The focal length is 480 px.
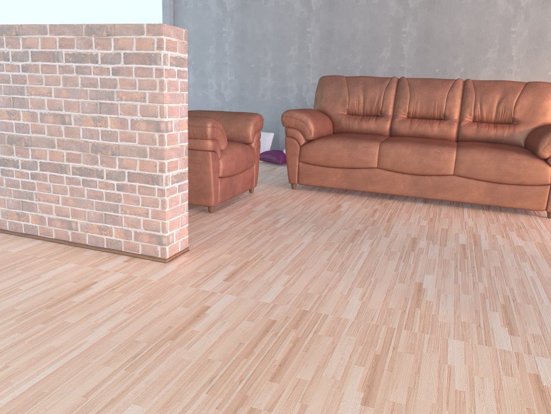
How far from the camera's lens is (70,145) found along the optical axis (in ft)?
7.52

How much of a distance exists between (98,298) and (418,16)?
176 inches

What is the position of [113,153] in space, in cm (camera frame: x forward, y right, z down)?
(221, -75, -25)

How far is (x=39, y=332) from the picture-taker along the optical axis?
62.0 inches

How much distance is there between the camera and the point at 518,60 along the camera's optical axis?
474 cm

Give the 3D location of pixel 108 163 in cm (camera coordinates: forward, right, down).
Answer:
(224, -78, -20)

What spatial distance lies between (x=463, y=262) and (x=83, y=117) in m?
1.98

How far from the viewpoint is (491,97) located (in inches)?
157

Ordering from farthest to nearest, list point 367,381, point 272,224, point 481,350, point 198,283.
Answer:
point 272,224 → point 198,283 → point 481,350 → point 367,381

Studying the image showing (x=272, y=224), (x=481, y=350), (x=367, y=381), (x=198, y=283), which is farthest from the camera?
(x=272, y=224)

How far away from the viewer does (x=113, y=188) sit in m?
2.26

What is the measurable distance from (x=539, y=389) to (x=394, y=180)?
7.93 ft

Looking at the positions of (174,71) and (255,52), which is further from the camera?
(255,52)

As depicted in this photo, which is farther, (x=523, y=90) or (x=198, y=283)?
(x=523, y=90)

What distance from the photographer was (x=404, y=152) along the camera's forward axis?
360 cm

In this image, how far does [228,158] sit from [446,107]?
2.05 metres

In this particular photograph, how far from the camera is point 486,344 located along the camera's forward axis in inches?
63.9

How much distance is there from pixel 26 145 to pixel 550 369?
2427 millimetres

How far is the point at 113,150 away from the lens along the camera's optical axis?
7.25 ft

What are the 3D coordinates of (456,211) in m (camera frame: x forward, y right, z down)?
(3.48, 1.32, 0.03)

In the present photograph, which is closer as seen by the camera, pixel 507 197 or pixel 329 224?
pixel 329 224

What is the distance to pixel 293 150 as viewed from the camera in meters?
3.91

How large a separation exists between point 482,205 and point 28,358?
131 inches
